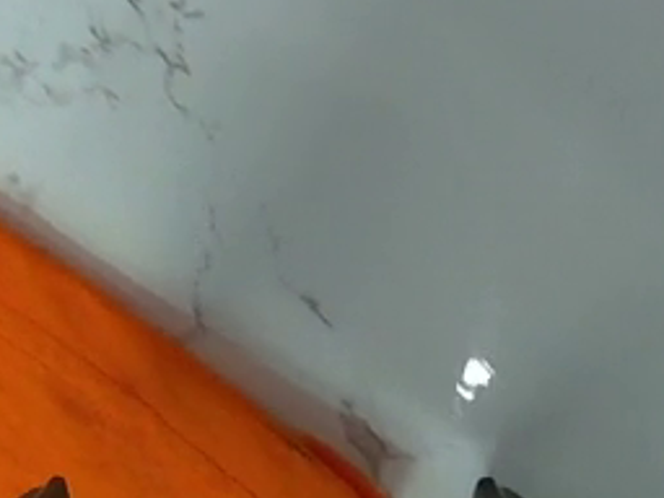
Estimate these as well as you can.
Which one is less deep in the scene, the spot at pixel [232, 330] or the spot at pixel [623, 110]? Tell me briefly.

The spot at pixel [623, 110] is nearer the lens.

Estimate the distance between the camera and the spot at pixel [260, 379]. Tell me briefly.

The camera is 0.159 m from the spot at pixel [260, 379].

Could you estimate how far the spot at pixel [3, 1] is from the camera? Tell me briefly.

It's about 0.158 m away.

